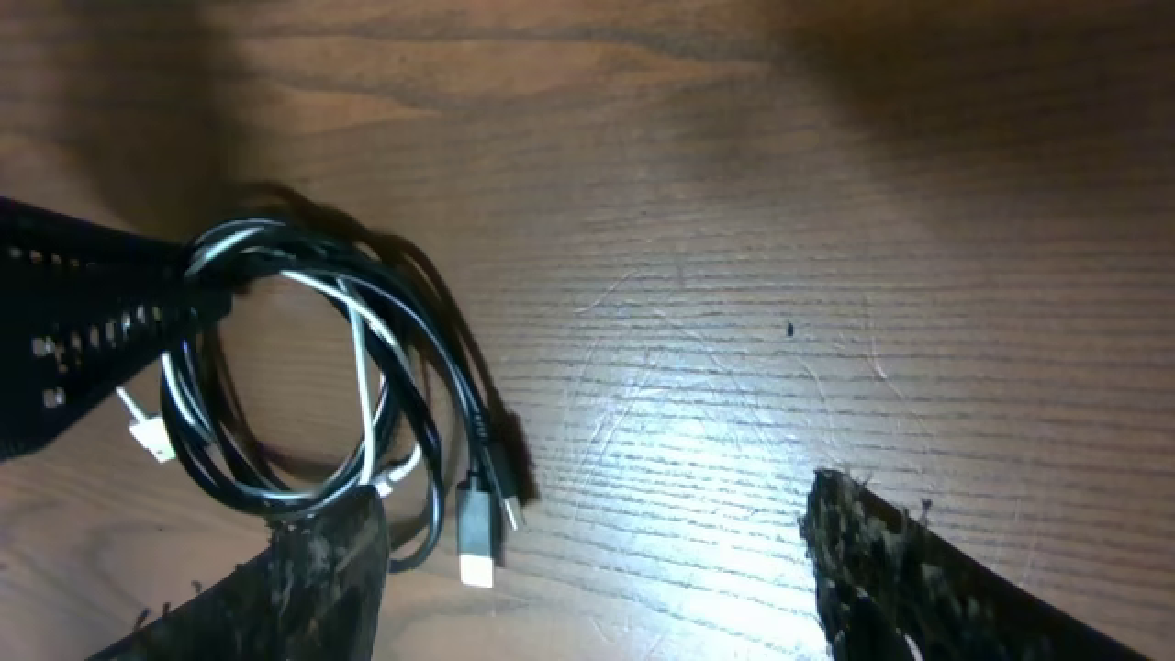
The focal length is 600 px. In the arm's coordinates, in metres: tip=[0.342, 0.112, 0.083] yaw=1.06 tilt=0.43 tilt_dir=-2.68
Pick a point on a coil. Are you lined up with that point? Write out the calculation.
Coil: pixel (314, 384)
Spot straight below the gripper: (694, 384)
Error right in the picture ≈ -0.155 m
Error up in the picture ≈ -0.018 m
Picture right, in the arm's axes = (cos(yaw), sin(yaw)) = (cos(1.06), sin(1.06)) = (0.489, 0.872)
Picture up, in the arm's axes = (-sin(yaw), cos(yaw)) = (-0.872, 0.489)
Move = error right × picture right + error up × picture up = -0.155 × (0.489, 0.872) + (-0.018) × (-0.872, 0.489) = (-0.060, -0.144) m
Target = tip + move = (0.342, 0.112) + (-0.060, -0.144) = (0.282, -0.032) m
Length of the move = √((-0.060)² + (-0.144)²) = 0.156 m
Lined up (within 0.02 m)? 0.156 ≥ 0.02, so no
